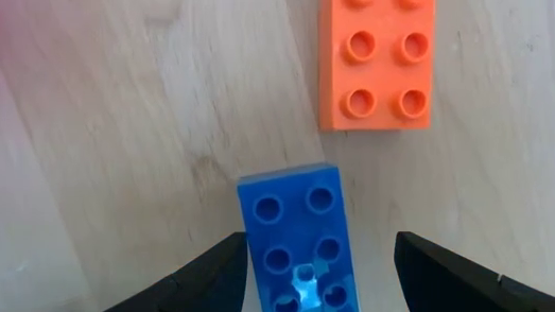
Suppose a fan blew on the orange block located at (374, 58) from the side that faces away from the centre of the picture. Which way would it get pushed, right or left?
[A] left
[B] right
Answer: [A]
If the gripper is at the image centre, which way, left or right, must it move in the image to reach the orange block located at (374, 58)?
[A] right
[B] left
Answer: [A]
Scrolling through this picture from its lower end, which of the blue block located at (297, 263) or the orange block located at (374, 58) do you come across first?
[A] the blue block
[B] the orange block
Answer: [A]
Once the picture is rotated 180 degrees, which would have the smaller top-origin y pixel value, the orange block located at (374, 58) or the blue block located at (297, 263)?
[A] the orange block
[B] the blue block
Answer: [B]
